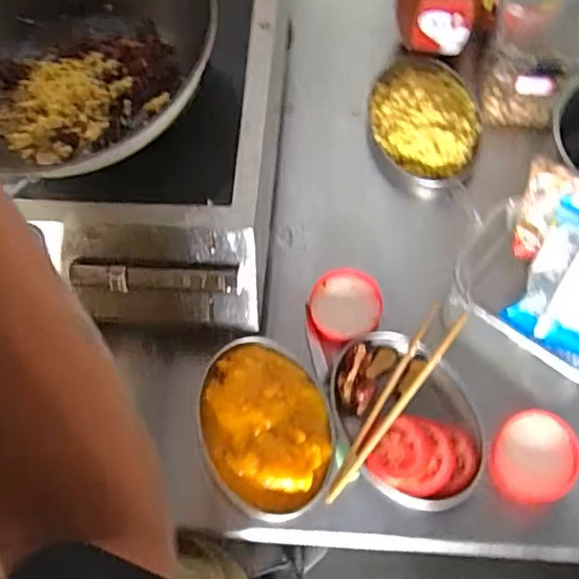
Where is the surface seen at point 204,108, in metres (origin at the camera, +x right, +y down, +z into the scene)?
(-0.097, -0.208, 0.704)

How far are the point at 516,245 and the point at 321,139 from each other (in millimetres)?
274

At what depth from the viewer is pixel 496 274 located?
2.244ft

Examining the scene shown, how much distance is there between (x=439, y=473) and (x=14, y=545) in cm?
43.5

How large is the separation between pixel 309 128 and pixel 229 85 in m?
0.127

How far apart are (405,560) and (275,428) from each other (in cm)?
87.1

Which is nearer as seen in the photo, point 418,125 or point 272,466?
point 272,466

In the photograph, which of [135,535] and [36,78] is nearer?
[135,535]

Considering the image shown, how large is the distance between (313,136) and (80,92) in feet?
0.938

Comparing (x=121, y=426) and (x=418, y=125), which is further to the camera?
(x=418, y=125)

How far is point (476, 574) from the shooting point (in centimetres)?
128.3

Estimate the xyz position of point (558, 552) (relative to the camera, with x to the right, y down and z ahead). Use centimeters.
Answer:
(26.5, 25.9, 59.1)

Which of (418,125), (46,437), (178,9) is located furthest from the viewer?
(418,125)

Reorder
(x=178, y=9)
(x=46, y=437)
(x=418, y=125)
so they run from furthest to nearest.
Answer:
(x=418, y=125) > (x=178, y=9) > (x=46, y=437)

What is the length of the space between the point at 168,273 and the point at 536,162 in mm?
383

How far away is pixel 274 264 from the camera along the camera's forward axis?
0.711m

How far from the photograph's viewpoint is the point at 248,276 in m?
0.605

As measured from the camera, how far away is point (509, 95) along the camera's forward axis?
0.709 m

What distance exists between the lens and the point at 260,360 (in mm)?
653

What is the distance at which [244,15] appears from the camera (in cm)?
69.5

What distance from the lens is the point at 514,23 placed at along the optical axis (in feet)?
2.386

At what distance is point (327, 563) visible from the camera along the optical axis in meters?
1.314

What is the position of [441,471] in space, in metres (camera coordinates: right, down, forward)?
(0.150, 0.178, 0.591)
